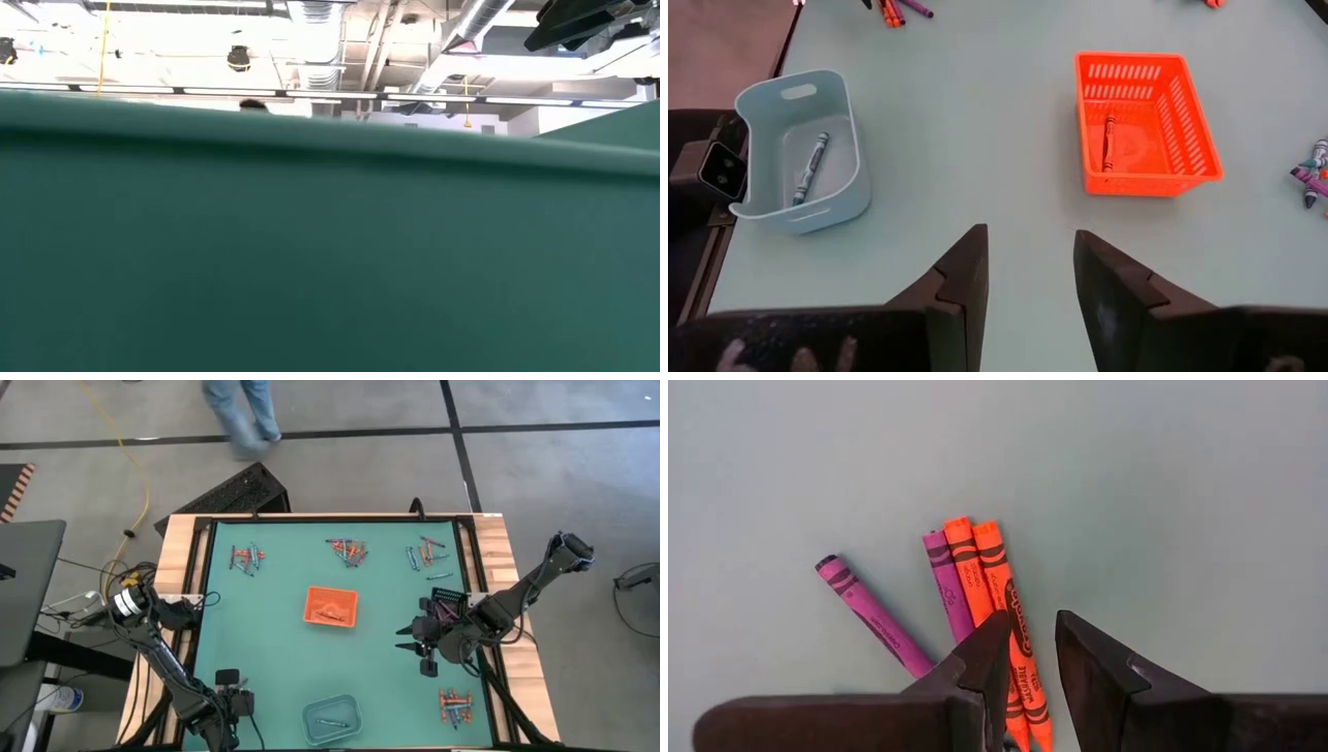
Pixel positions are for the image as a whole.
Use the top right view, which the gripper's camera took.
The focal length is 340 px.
**Question:** Judge whether point (940, 185) lies more than 50 centimetres away from the camera. Format: JSON
**Answer:** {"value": false}

**Question:** which is nearer, point (833, 24) or point (724, 231)
Format: JSON
**Answer:** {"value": "point (724, 231)"}

**Question:** what is distance of the blue-grey crayon at (812, 165) to the camera
Answer in cm. Format: JSON
**Answer:** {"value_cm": 34.0}

